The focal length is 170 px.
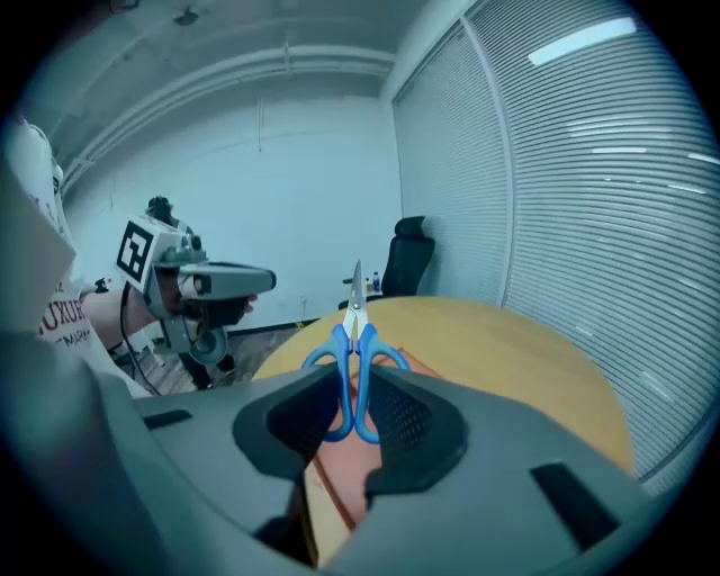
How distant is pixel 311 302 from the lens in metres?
2.01

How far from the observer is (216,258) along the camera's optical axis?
162.7cm

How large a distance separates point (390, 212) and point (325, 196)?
2.419 ft

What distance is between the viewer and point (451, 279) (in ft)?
3.76

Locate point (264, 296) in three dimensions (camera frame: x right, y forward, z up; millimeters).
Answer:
(-1129, 1879, -135)

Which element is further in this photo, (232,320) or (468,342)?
(468,342)

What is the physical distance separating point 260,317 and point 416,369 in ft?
7.00

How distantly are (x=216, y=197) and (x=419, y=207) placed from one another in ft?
6.95

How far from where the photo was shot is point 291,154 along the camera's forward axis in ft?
4.80

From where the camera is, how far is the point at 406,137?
1.25 m

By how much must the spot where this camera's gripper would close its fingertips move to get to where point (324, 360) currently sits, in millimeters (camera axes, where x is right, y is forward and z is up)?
(-95, 362, -168)

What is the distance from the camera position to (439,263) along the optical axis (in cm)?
125.5

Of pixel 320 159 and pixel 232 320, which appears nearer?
pixel 232 320

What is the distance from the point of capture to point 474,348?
1.471 ft

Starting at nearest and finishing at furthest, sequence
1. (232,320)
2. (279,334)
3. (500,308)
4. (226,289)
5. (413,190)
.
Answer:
1. (226,289)
2. (232,320)
3. (500,308)
4. (413,190)
5. (279,334)

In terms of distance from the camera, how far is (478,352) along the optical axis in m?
0.43

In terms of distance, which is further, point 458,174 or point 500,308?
point 458,174

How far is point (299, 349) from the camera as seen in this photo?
0.52m

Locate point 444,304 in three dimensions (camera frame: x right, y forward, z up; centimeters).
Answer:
(39.6, 73.6, -8.9)

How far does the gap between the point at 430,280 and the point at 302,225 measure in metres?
1.40

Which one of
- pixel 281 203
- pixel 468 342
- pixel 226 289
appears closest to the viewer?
pixel 226 289

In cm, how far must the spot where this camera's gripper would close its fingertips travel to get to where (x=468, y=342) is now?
53.2

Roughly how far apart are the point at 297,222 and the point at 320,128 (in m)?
1.07

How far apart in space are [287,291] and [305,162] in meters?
1.45

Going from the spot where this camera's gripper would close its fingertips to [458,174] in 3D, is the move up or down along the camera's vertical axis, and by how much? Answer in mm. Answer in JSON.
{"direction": "up", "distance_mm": 744}

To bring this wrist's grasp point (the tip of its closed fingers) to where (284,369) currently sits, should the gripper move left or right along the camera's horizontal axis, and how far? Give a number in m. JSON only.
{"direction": "left", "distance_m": 0.207}

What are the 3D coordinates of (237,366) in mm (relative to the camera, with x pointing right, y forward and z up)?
(-1244, 1428, -831)
